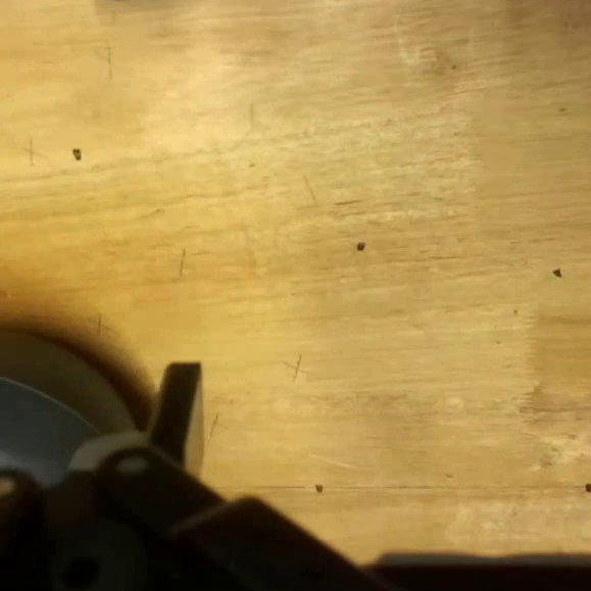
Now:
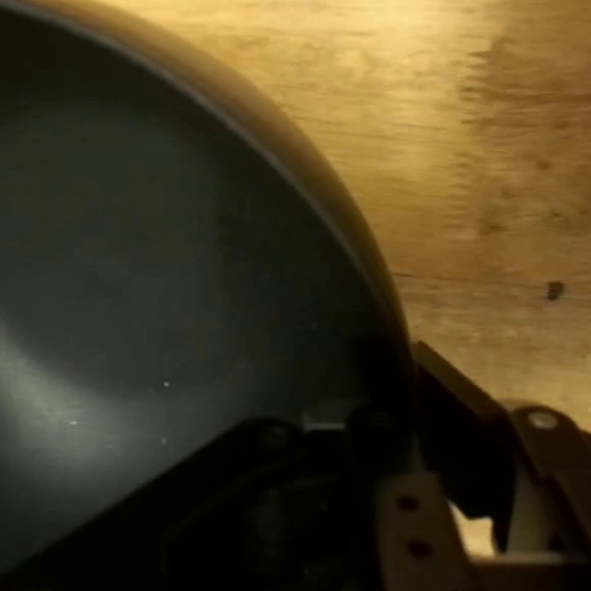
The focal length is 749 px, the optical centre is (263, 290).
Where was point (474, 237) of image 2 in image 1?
[538, 468]
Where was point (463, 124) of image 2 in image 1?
[524, 422]
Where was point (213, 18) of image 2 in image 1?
[374, 389]
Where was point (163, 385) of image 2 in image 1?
out of view
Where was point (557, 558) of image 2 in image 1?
on the gripper
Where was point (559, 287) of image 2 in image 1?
out of view
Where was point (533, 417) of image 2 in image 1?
on the gripper
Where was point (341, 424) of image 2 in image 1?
on the gripper
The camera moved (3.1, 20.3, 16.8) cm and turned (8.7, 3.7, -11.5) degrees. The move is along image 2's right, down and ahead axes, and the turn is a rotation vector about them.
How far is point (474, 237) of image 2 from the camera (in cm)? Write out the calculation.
Match in image 1: (538, 468)
Lens distortion: small
With the camera's turn undone = (538, 468) rotated by (-8.7, -3.7, 11.5) degrees = (444, 637)
Shift in y = 637 - 237 = 400 px
Pixels from centre = 637 - 290 = 347 px
Depth = (focal length · move down - pixels from centre · move ahead) / shift = (749 · 20.3 - 347 · 16.8) / 400 = (15204.7 - 5829.6) / 400 = 9375.1 / 400 = 23.4 cm
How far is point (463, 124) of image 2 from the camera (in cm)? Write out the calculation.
Match in image 1: (524, 422)
Lens distortion: small
With the camera's turn undone = (524, 422) rotated by (-8.7, -3.7, 11.5) degrees = (438, 586)
Shift in y = 586 - 124 = 462 px
Pixels from centre = 586 - 290 = 296 px
Depth = (focal length · move down - pixels from centre · move ahead) / shift = (749 · 20.3 - 296 · 16.8) / 462 = (15204.7 - 4972.8) / 462 = 10231.9 / 462 = 22.1 cm
